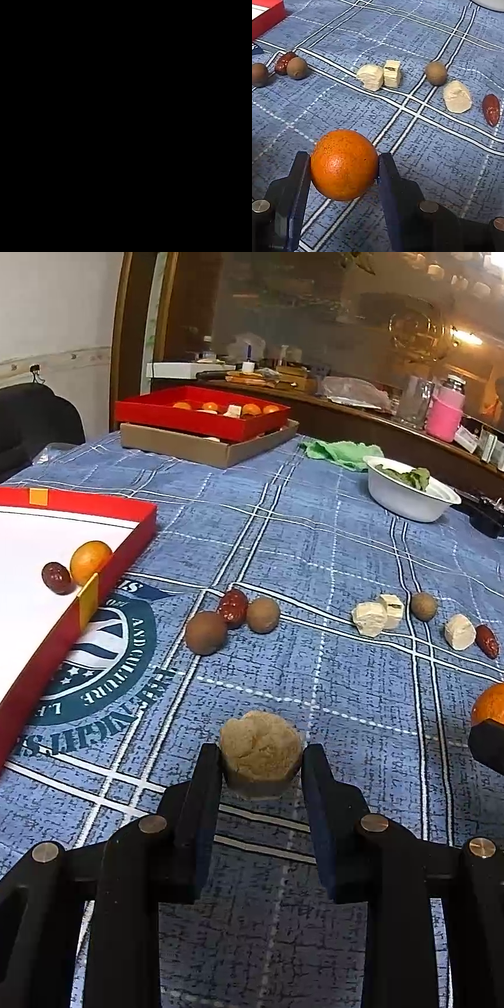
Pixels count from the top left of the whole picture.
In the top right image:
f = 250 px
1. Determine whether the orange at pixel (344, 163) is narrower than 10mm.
No
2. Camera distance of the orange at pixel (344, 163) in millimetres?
103mm
